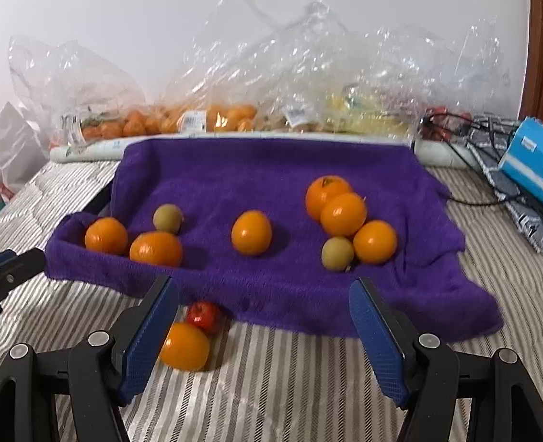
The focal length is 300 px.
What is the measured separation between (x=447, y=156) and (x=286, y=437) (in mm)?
349

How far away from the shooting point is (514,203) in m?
0.245

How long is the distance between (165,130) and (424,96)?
390mm

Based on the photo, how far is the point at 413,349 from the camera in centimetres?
7.2

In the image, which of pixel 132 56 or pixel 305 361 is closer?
pixel 305 361

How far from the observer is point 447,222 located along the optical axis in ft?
0.654

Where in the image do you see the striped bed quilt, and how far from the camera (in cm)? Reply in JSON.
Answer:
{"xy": [306, 395], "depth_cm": 15.5}

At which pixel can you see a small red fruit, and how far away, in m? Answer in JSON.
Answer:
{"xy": [204, 316], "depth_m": 0.184}

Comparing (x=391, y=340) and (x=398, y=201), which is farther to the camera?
(x=398, y=201)

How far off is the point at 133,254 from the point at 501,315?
0.947 feet

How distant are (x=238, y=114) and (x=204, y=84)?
0.077 m

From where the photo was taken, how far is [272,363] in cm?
17.4

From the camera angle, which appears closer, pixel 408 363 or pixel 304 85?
pixel 408 363

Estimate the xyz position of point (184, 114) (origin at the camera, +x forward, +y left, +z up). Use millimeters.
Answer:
(431, 137, 166)

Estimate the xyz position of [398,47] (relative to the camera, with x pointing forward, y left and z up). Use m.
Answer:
(0.329, -0.178, 0.235)

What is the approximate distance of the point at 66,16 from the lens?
378mm

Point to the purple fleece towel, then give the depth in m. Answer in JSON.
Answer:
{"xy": [258, 174], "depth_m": 0.332}

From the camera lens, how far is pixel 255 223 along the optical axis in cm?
23.0

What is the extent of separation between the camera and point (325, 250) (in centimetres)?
21.8

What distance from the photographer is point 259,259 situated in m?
0.238
